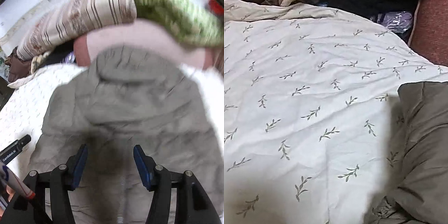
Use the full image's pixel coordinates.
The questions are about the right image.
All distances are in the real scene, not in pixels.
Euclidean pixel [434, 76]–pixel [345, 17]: 23.3 cm.
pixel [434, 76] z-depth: 39.0 cm.
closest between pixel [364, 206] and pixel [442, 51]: Pixel [364, 206].
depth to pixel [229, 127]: 26.1 cm.
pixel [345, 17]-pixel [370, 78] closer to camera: Pixel [370, 78].
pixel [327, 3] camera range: 51.9 cm.
